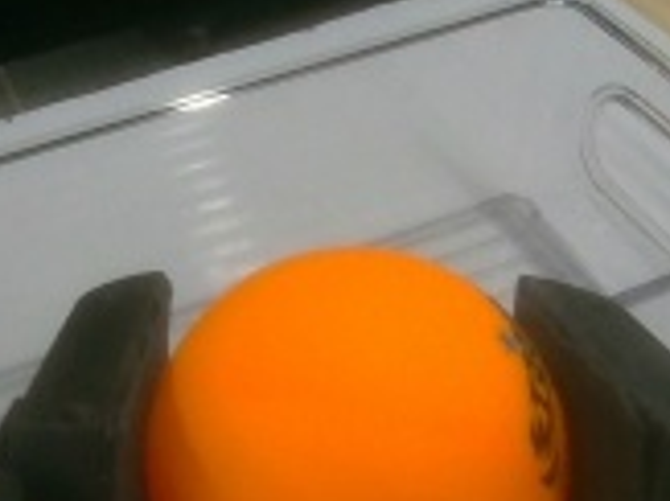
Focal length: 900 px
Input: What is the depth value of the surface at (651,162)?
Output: ~24.4 cm
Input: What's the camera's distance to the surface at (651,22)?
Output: ~38.2 cm
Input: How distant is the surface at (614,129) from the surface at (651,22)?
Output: ~15.3 cm
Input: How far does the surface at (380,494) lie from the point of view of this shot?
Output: ~6.5 cm
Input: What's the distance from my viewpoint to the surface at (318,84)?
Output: ~22.8 cm
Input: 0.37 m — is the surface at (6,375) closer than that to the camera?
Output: yep
